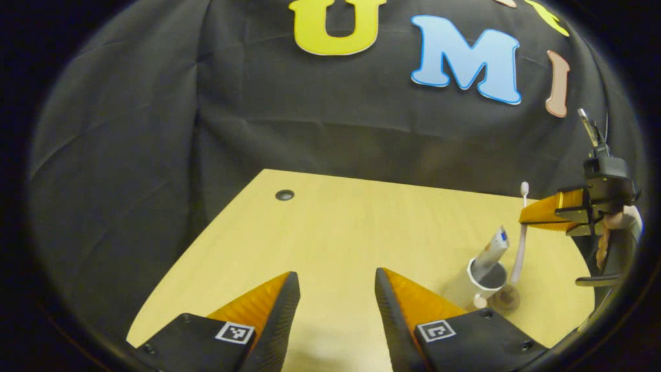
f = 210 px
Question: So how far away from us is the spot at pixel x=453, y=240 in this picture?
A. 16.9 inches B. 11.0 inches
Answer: A

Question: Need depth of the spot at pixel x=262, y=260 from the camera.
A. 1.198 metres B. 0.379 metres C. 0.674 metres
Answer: B

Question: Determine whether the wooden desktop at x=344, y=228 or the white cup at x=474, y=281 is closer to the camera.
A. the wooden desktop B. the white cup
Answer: B

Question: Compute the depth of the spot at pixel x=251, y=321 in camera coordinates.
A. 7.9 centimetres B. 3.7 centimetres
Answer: A

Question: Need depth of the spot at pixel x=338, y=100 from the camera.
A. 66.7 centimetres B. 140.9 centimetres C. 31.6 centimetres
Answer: A

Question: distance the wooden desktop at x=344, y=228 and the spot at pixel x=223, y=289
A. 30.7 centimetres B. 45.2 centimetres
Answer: A

